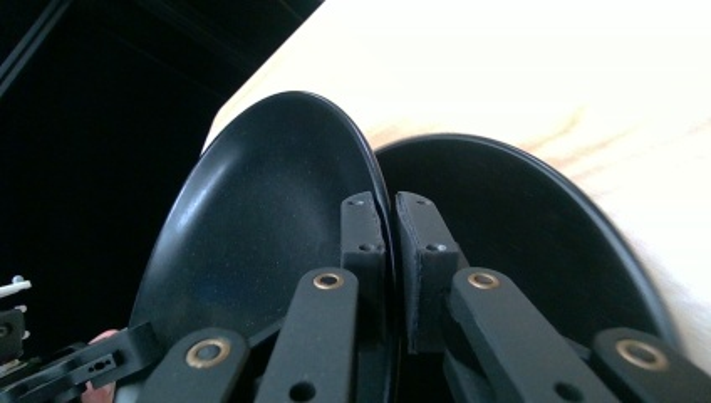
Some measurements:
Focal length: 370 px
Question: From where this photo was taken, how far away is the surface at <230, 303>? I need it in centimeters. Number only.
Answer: 19.1

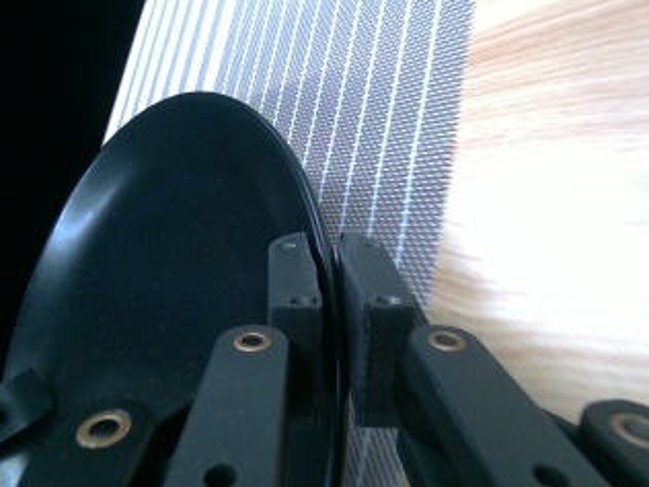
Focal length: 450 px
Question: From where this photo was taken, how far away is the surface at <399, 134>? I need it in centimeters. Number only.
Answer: 15.7

